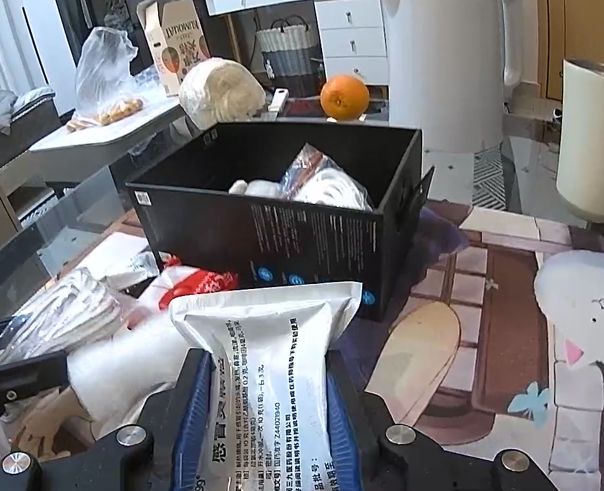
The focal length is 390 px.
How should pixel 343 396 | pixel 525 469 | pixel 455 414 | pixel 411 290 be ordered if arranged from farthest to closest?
1. pixel 411 290
2. pixel 455 414
3. pixel 343 396
4. pixel 525 469

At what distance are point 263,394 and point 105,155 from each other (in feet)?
3.429

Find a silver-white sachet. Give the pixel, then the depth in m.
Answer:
(272,386), 0.110 m

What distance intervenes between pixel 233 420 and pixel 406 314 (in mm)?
145

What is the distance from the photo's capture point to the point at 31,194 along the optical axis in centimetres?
159.6

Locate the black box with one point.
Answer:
[284, 234]

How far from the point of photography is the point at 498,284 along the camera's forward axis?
232mm

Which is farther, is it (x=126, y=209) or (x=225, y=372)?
(x=126, y=209)

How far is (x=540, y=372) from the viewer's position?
0.175 metres

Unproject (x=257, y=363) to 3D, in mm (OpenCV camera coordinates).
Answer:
(-13, 36, 116)

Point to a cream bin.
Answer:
(599, 138)

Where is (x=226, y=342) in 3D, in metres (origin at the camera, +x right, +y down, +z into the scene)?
(-0.024, 0.031, 0.121)

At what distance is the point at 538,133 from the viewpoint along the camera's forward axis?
437 mm

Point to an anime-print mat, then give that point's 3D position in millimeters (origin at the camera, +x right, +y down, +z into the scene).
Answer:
[532,335], at (136, 50, 195)

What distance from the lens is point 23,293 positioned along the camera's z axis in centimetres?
29.1

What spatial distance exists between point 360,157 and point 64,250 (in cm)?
29.4

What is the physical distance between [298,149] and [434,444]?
265mm

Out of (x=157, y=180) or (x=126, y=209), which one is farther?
(x=126, y=209)

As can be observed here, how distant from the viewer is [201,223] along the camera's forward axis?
9.20 inches

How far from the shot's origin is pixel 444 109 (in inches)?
15.01

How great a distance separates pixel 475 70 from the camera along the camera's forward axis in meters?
0.349

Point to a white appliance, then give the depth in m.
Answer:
(443, 43), 0.338 m
